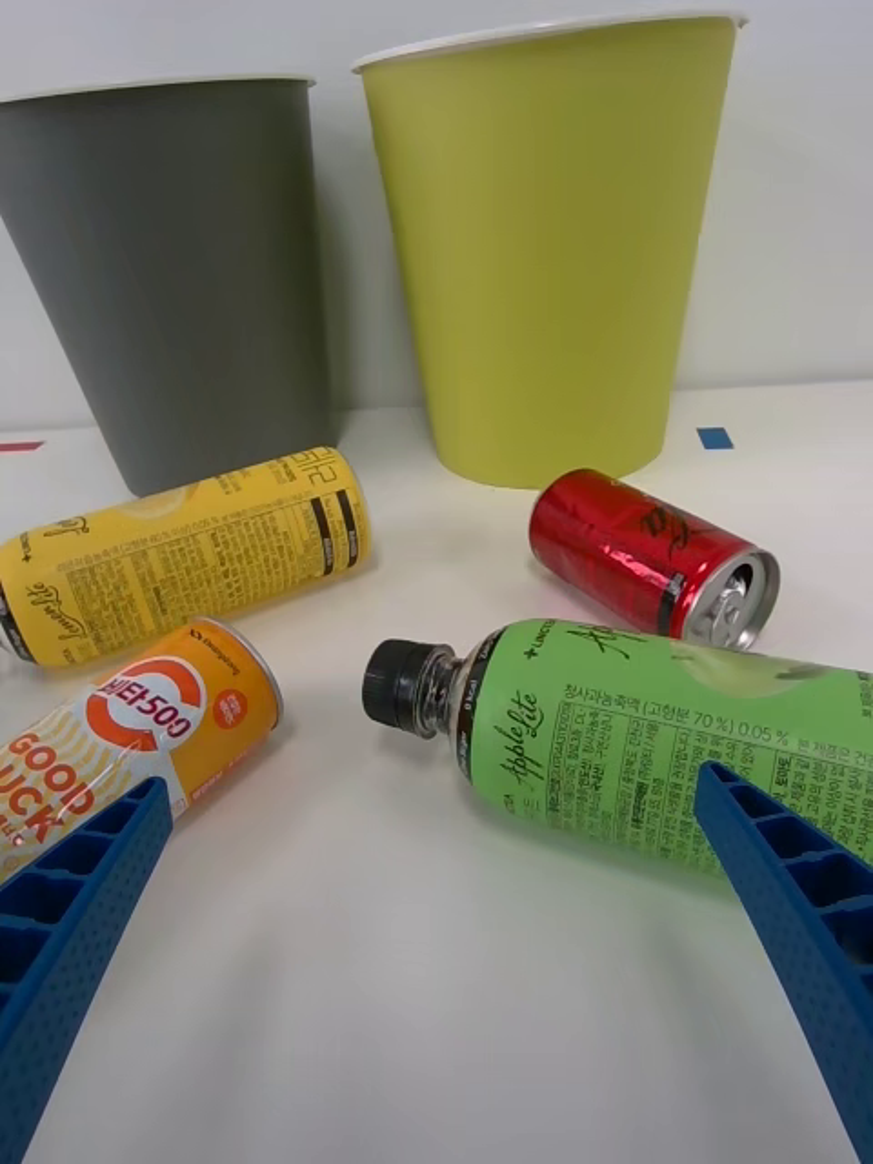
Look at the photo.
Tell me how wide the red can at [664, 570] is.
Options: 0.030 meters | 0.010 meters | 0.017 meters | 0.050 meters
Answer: 0.050 meters
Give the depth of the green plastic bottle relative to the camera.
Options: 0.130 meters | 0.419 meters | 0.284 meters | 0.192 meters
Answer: 0.192 meters
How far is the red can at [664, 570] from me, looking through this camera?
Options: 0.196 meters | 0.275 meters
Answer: 0.275 meters
